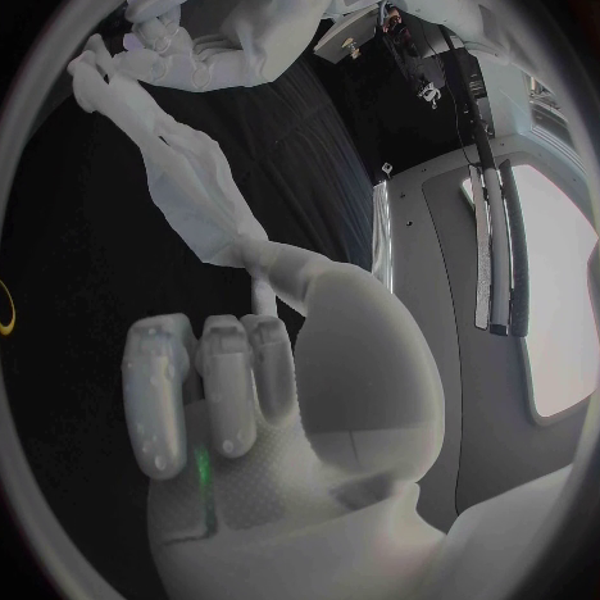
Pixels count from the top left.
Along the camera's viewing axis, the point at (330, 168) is 1.34 m out.
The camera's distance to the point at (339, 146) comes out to 1.59 m.
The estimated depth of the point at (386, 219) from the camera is 2.03 m.
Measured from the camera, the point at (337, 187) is 1.41 m away.
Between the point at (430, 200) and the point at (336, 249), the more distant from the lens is the point at (430, 200).
